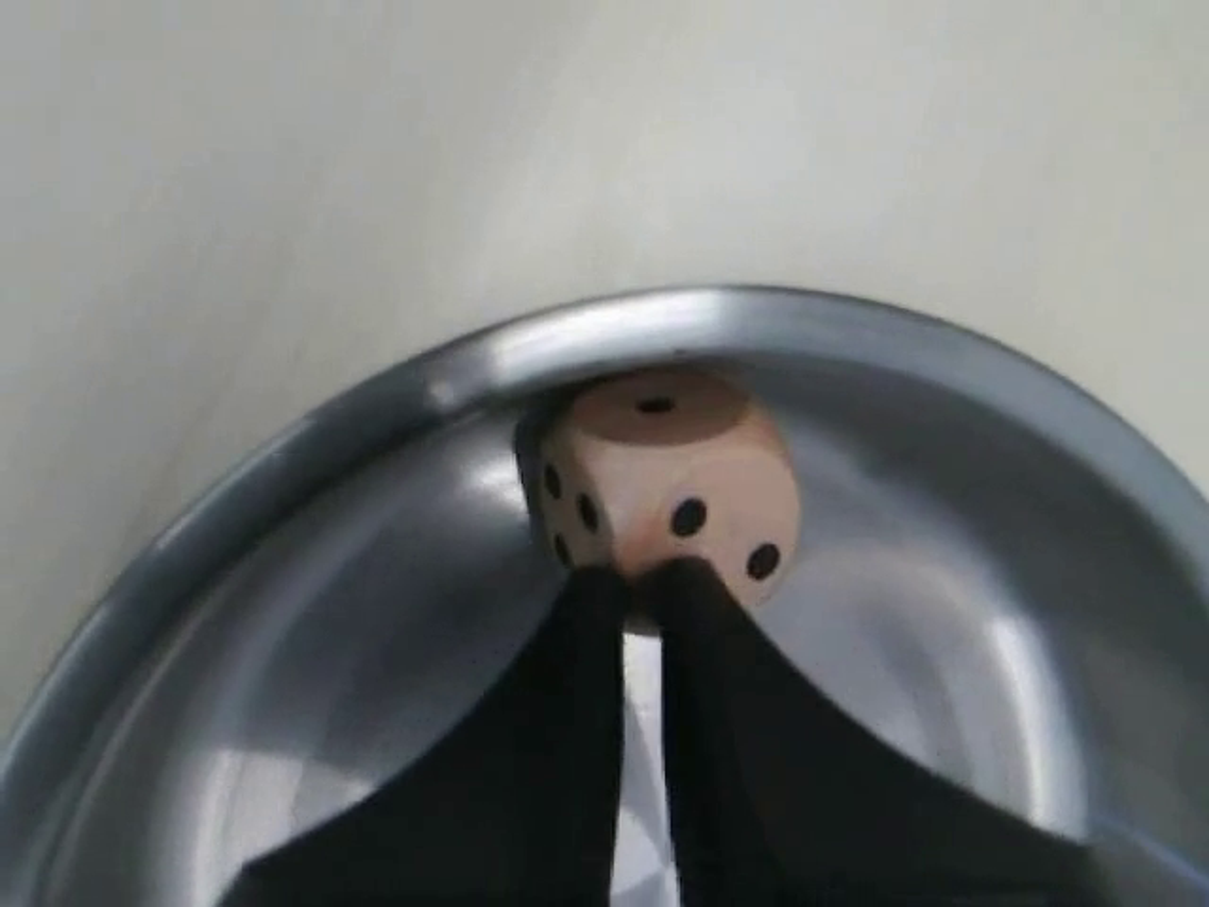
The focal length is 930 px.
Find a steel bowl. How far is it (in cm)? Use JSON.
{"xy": [267, 513], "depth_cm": 10.7}
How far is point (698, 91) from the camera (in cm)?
15.5
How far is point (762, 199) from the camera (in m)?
0.158
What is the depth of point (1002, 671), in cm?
16.4
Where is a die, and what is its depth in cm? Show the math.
Pixel: (665, 475)
Opposite edges: (541, 446), (799, 507)
Span in the image = sqrt((799 - 541)^2 + (507 - 446)^2) = 265 px
Actual span ≈ 3.6 cm
Distance from the camera = focal length * actual span / span in the image = 930 * 3.6 / 265 = 12.6 cm
